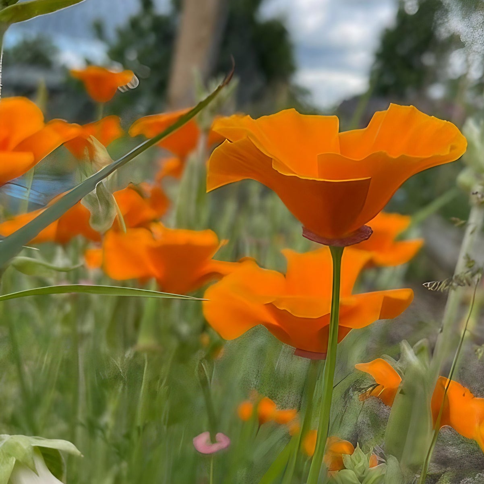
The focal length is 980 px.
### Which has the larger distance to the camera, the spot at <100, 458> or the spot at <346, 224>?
the spot at <100, 458>

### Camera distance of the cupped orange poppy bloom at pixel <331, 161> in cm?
29.4 centimetres

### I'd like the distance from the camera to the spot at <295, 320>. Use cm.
30.2 centimetres

